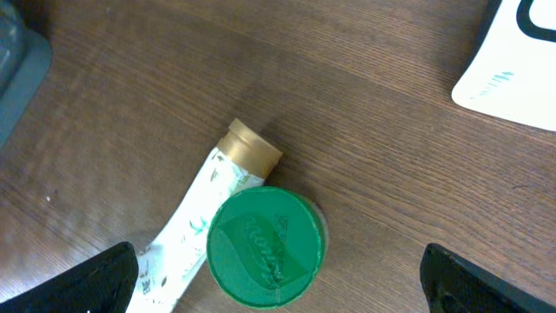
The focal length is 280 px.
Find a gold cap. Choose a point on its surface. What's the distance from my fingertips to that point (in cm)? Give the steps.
Where the fingertips would meet: at (274, 259), depth: about 9.5 cm
Gold cap: at (241, 144), depth: about 20.5 cm
Forward = object depth - fingertip depth = 20.5 - 9.5 = 11.0 cm
Right of the fingertips: about -2.4 cm
Down from the fingertips: about -4.3 cm
Straight-line distance = sqrt(forward^2 + right^2 + down^2) = sqrt(11.0^2 + (-2.4)^2 + (-4.3)^2) = 12.1 cm
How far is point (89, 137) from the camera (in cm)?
29.8
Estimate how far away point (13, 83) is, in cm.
29.8
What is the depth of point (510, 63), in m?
0.170
